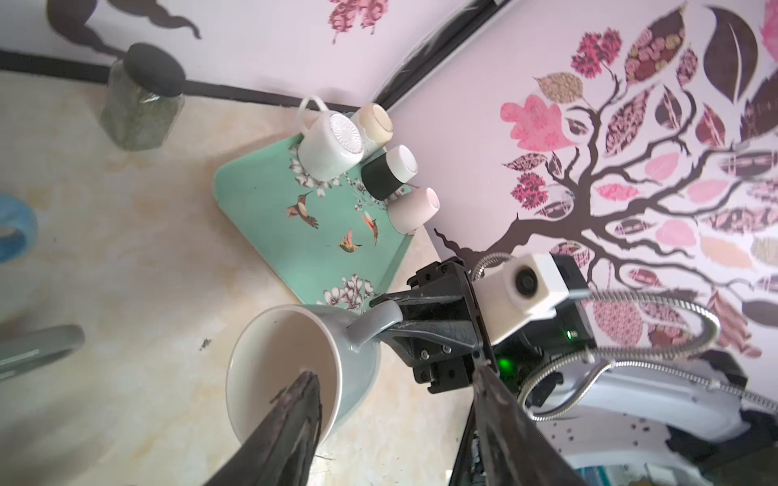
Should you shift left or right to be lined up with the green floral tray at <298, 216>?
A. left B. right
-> A
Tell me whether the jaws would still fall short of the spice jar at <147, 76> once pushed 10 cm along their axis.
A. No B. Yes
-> B
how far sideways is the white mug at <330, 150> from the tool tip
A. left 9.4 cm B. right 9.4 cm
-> A
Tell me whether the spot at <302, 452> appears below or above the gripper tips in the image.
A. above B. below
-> B
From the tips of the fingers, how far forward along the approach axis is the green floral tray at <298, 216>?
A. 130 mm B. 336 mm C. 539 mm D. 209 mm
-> B
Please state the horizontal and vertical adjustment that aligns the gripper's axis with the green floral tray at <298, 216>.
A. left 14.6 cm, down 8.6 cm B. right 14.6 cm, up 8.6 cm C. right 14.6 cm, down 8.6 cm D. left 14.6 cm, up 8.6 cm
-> A
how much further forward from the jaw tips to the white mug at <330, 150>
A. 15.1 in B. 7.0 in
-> A
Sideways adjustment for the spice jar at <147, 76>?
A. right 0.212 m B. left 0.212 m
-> B
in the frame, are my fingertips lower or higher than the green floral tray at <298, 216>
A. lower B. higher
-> A
